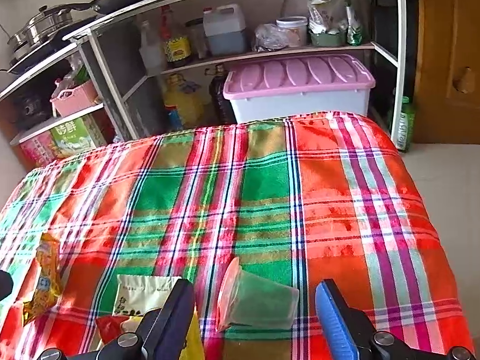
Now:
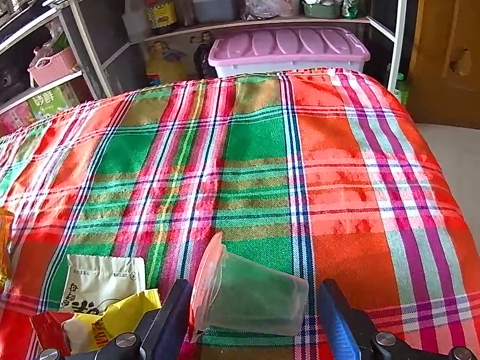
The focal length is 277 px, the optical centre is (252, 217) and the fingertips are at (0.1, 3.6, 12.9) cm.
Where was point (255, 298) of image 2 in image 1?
[264, 304]
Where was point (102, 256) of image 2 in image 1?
[147, 275]
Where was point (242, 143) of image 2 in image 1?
[255, 185]
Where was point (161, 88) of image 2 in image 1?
[184, 134]
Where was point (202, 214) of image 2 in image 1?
[224, 244]
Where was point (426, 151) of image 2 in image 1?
[408, 183]
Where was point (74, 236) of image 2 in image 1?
[119, 260]
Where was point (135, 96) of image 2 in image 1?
[162, 141]
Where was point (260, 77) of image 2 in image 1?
[269, 124]
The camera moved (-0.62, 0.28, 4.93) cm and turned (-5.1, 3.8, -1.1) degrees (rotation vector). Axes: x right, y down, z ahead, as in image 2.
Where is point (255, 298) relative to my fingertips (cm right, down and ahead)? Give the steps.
Same point in image 1: (264, 304)
Lens distortion: small
Corrected for the turn = (264, 304) rotated by (5.1, -3.8, 1.1) degrees = (244, 278)
Shift in y = 278 - 298 = -20 px
Pixels from centre = 278 - 217 = 61 px
Depth = (focal length * move down - pixels from centre * move ahead) / shift = (277 * 0.28 - 61 * 4.93) / (-20) = (77.56 - 300.73) / (-20) = -223.17 / (-20) = 11.2 cm
Right of the camera = (x - centre x) * depth / focal length = (255 - 252) * 11.2 / 277 = 0.1 cm
Down from the camera = (y - centre y) * depth / focal length = (298 - 217) * 11.2 / 277 = 3.3 cm
From the fingertips = (right, down, depth) - fingertips = (0.1, 3.3, 11.2) - (0.1, 3.6, 12.9) = (0.0, -0.3, -1.7) cm
Between the fingers? yes
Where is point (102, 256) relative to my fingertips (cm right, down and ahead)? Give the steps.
Same point in image 1: (147, 275)
Lens distortion: too large to triangulate
Estimated depth: about 13.6 cm
Right of the camera: about -8.3 cm
Down from the camera: about 2.1 cm
From the fingertips = (right, down, depth) - fingertips = (-8.3, 2.1, 13.6) - (0.1, 3.6, 12.9) = (-8.4, -1.5, 0.7) cm
Between the fingers? no
